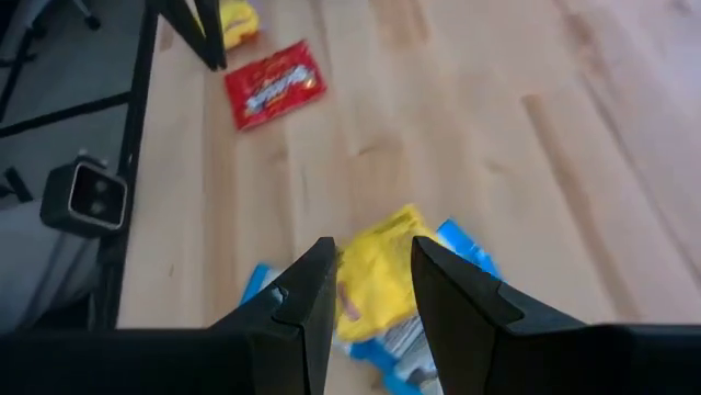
Of the point at [220, 168] and the yellow packet near [377, 273], the camera is closer to the yellow packet near [377, 273].
The Euclidean distance from the yellow packet near [377, 273] to the point at [542, 31] measures 23 cm.
Seen from the camera, the point at [218, 181] lies at a depth of 29 cm.
The range from the camera to the point at [551, 34] is 27 cm.
Measured point to point, the point at [220, 168] and the point at [278, 187] are 6 cm apart.
Relative to the camera, the point at [300, 123] sits at a depth of 29 cm.
